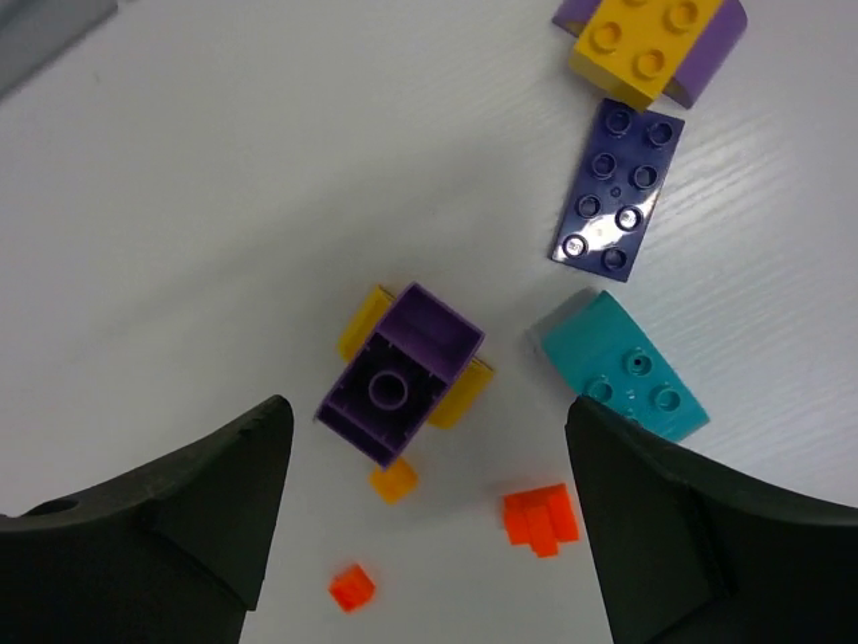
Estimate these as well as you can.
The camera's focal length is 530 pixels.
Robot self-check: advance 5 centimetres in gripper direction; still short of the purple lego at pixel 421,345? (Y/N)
N.
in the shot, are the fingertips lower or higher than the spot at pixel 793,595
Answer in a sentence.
The fingertips are higher in the shot.
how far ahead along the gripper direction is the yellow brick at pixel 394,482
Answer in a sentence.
Measured along the approach axis, the fingertips are short of the yellow brick at pixel 394,482 by 2.3 centimetres.
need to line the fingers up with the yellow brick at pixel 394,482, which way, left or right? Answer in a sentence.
Measured against the claw, the yellow brick at pixel 394,482 lies left.
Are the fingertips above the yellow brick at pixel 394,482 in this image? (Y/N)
Y.
